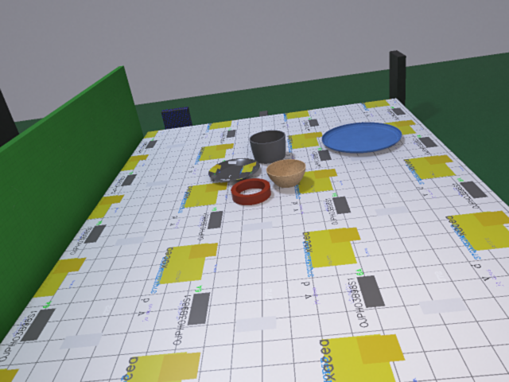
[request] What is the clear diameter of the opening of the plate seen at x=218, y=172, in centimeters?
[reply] approximately 14.7cm
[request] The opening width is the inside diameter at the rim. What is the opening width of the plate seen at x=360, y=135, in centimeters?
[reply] approximately 23.4cm
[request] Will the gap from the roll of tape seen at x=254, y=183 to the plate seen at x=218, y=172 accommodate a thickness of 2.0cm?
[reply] yes
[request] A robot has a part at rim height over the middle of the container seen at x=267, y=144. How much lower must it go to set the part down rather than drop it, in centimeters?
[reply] approximately 6.4cm
